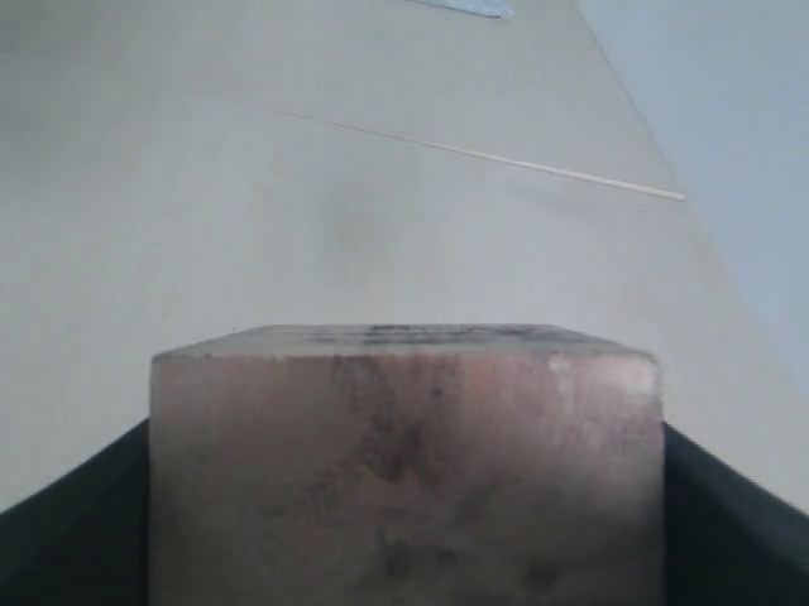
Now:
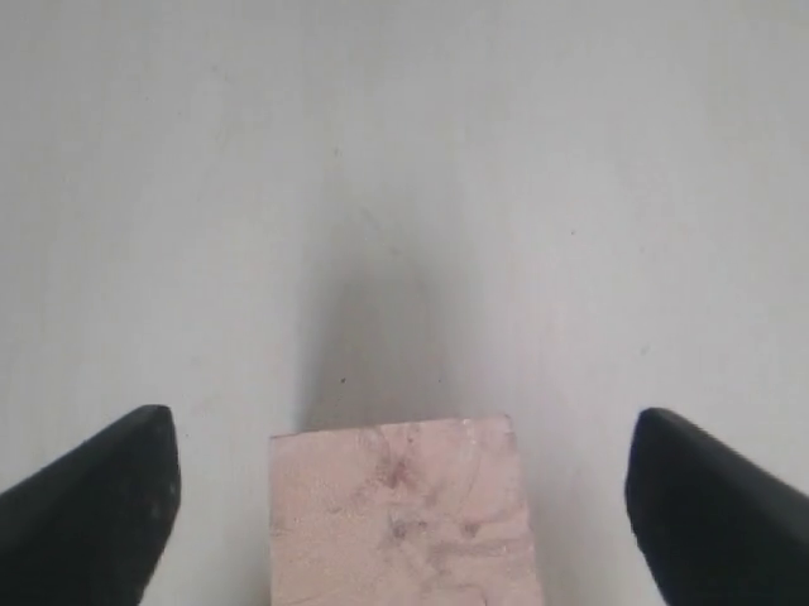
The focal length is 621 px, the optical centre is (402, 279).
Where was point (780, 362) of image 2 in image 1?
out of view
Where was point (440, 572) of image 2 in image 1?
out of view
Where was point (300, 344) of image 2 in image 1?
out of view
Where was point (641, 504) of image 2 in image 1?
on the gripper
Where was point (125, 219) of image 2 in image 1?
hidden
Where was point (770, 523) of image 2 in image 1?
on the gripper
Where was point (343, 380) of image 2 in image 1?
out of view
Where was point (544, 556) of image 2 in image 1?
out of view
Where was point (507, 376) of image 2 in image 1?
out of view
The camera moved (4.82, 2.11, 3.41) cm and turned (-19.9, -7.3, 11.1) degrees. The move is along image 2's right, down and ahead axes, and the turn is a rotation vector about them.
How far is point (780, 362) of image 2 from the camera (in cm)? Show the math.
In image 1: out of view, so can't triangulate
Depth ≈ 30.4 cm
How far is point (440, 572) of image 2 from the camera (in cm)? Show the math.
In image 1: out of view, so can't triangulate
Depth ≈ 18.6 cm
